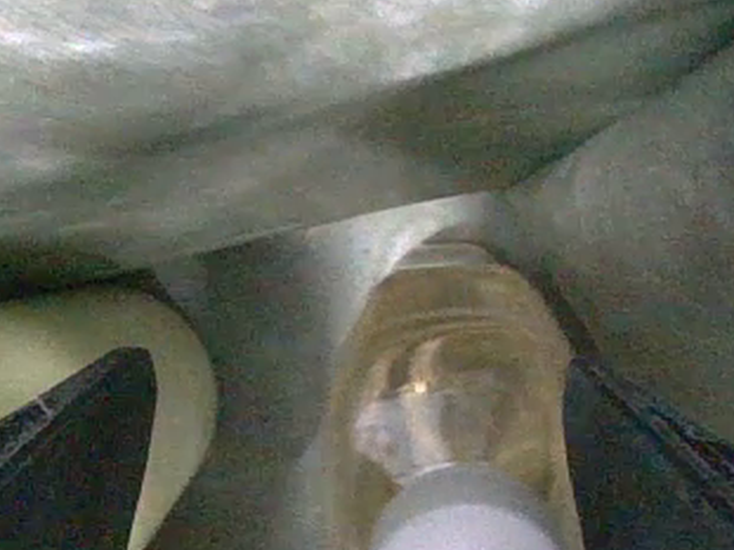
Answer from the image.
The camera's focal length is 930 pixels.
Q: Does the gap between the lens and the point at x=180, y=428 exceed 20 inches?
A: No
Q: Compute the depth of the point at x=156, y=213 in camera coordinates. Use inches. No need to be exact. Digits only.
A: 7
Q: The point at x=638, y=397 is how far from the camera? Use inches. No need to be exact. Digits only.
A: 5
